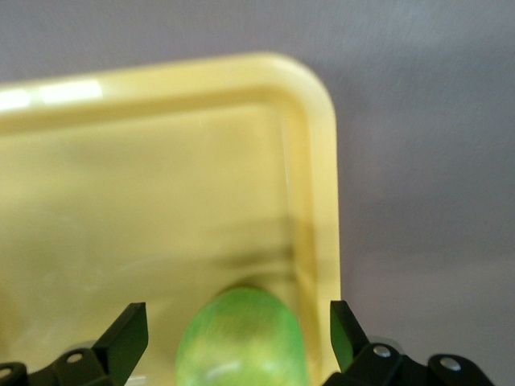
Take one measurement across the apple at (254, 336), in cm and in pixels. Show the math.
Physical size ≈ 6.8 cm
Endpoints: (183, 336), (302, 336)
Size in pixels = 302 - 183 = 119 px
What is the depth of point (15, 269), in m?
0.206
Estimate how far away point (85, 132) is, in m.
0.177
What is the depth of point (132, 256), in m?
0.206
